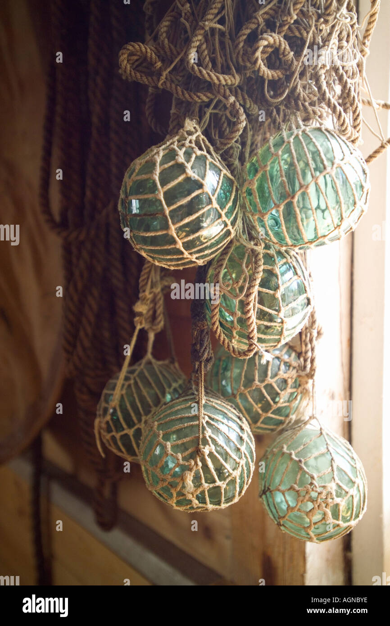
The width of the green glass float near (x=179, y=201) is 11.9 cm.
